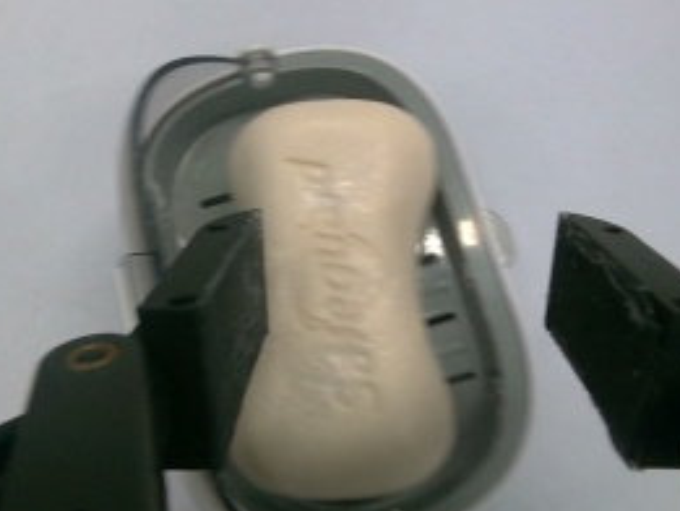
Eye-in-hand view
<question>How much distance separates the camera from point column 527, row 204? Use a full sentence.</question>
<answer>Point column 527, row 204 lies at roughly 0.191 meters from the camera.</answer>
<question>Range to point column 319, row 1? Use a full sentence.</question>
<answer>Relative to the camera, point column 319, row 1 sits at a depth of 0.205 meters.</answer>
<question>Give me the depth of point column 79, row 238. Use a full sentence.</question>
<answer>The z-distance from the camera to point column 79, row 238 is 0.182 meters.</answer>
